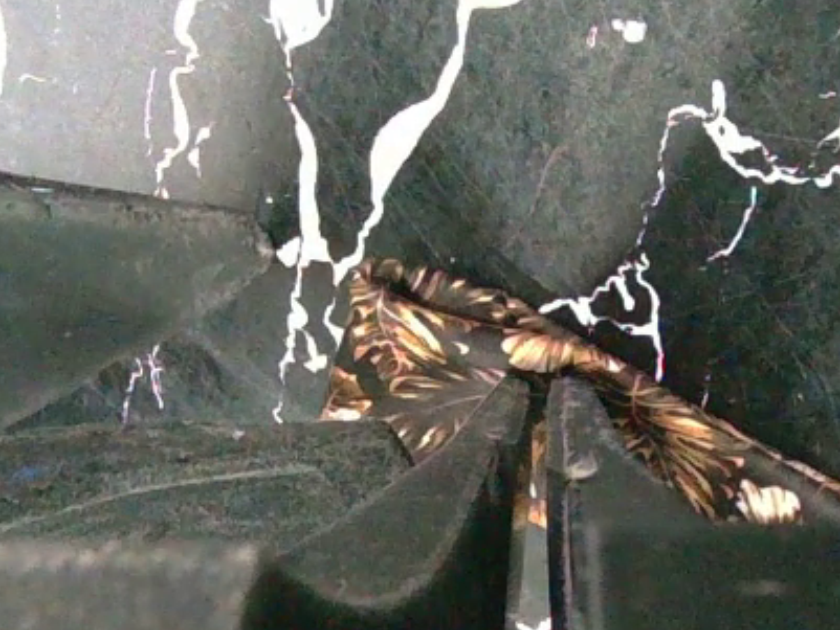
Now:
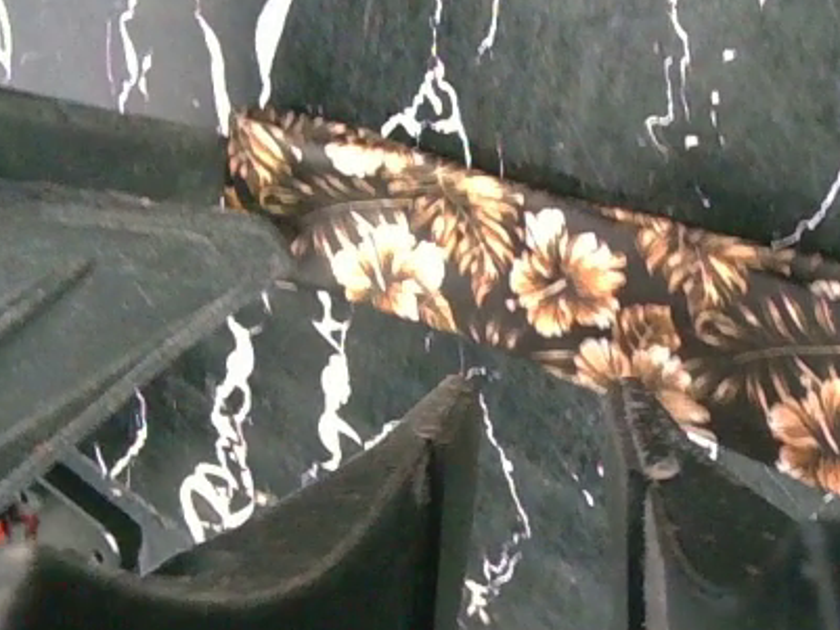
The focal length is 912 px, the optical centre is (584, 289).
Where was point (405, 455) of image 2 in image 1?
on the gripper
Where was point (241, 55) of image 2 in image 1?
[347, 166]
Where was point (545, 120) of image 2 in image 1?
[785, 363]
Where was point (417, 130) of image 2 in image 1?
[591, 321]
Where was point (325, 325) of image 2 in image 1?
hidden
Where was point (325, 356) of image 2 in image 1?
hidden
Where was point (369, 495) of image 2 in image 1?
on the gripper
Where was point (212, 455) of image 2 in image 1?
hidden
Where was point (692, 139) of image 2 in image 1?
out of view
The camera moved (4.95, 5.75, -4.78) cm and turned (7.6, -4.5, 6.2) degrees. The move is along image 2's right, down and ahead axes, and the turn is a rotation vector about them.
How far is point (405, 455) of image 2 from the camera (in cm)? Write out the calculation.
Match in image 1: it moves with the camera, so can't triangulate
Estimated depth ≈ 10.6 cm
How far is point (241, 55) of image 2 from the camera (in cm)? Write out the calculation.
Match in image 1: (347, 166)
Lens distortion: small
Without the rotation = (347, 166) rotated by (-7.6, 4.5, -6.2) degrees = (418, 310)
Shift in y = 310 − 55 = 255 px
Pixels from centre = 310 − 289 = 21 px
Depth = (focal length × move down − pixels from centre × move ahead) / shift = (912 × 5.75 − 21 × (-4.78)) / 255 = (5244 − (-100.38)) / 255 = 5344.38 / 255 = 21.0 cm
